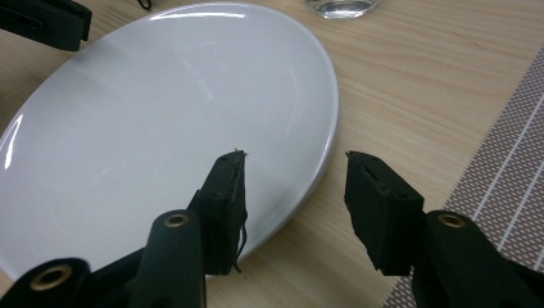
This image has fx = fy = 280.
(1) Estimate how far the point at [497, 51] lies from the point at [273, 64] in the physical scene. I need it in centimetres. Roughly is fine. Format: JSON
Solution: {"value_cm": 14}
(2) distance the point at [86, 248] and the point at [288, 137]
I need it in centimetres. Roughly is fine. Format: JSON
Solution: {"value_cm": 11}
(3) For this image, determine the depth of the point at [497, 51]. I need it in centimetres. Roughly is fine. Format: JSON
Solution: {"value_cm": 17}
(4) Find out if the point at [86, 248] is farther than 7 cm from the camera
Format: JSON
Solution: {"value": true}
